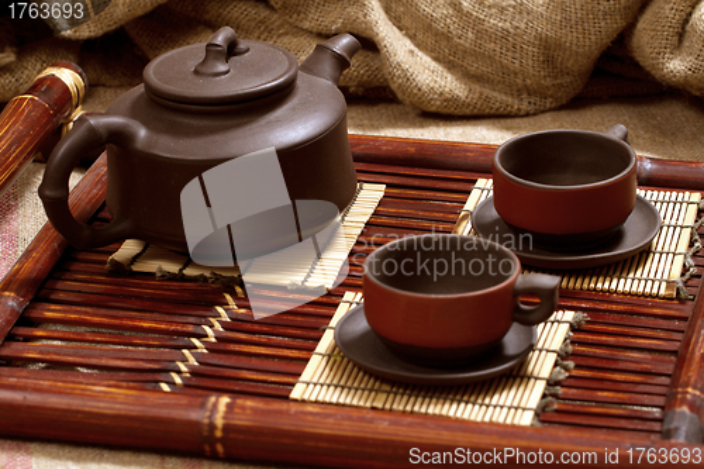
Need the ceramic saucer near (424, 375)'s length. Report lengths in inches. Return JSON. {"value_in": 2.9}
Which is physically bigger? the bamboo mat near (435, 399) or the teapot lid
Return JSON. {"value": "bamboo mat"}
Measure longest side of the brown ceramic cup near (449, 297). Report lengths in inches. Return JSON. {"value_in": 3.0}
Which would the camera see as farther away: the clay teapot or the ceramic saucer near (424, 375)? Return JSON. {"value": "clay teapot"}
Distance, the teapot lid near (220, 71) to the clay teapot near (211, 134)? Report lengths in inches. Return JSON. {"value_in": 1.2}
